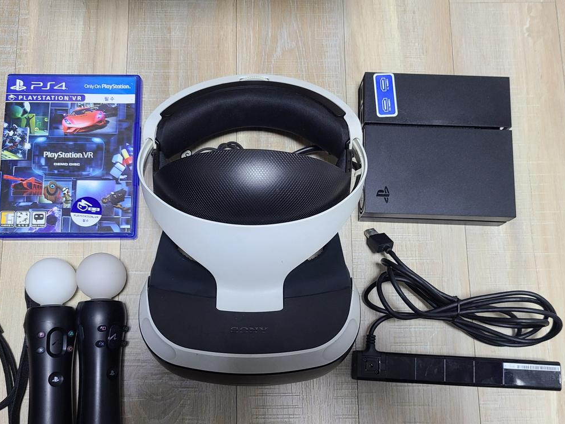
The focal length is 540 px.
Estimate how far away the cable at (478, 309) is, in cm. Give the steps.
Endpoints: (362, 297), (555, 309)
Physical size ≈ 18.4 cm
Size in pixels = √((555 − 362)² + (309 − 297)²) = 193 px
Depth = focal length × physical size / size in pixels = 540 × 18.4 / 193 = 51.5 cm
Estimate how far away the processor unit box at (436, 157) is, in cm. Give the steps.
Endpoints: (363, 146), (512, 146)
Physical size ≈ 14.7 cm
Size in pixels = 512 − 363 = 149 px
Depth = focal length × physical size / size in pixels = 540 × 14.7 / 149 = 53.3 cm
